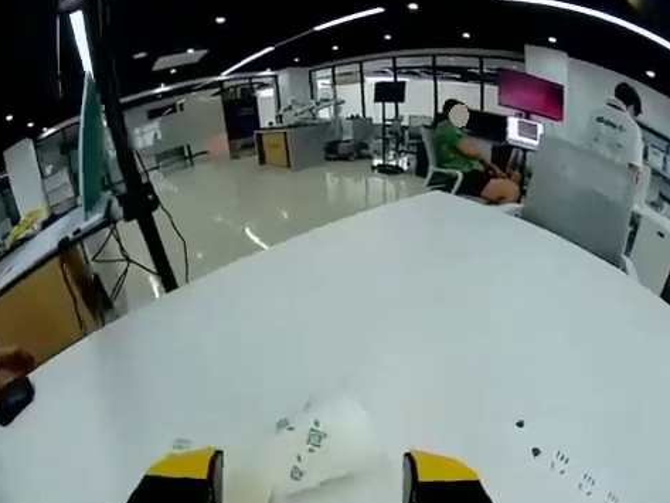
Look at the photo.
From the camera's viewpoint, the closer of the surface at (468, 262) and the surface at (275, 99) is the surface at (468, 262).
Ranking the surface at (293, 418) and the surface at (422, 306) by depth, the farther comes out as the surface at (422, 306).
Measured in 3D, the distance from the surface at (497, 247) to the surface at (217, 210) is 3.058 meters.
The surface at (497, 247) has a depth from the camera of 0.539 meters.
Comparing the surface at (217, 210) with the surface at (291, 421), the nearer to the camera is the surface at (291, 421).
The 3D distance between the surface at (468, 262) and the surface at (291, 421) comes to 0.415 meters.
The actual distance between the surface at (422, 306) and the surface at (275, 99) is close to 6.113 meters.
